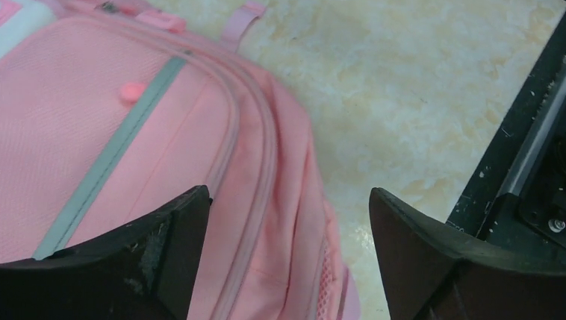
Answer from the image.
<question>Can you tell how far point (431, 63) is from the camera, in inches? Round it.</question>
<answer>15 inches or so.</answer>
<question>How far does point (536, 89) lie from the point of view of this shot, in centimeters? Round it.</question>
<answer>Approximately 39 centimeters.</answer>
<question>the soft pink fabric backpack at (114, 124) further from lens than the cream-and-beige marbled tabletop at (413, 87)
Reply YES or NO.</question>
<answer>NO</answer>
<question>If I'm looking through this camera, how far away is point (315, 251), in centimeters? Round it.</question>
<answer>Somewhere near 20 centimeters.</answer>
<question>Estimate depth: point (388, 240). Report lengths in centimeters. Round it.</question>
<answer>Somewhere near 12 centimeters.</answer>
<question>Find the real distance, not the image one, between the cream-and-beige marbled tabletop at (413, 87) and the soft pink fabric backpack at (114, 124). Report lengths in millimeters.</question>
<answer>Looks like 313 millimeters.</answer>
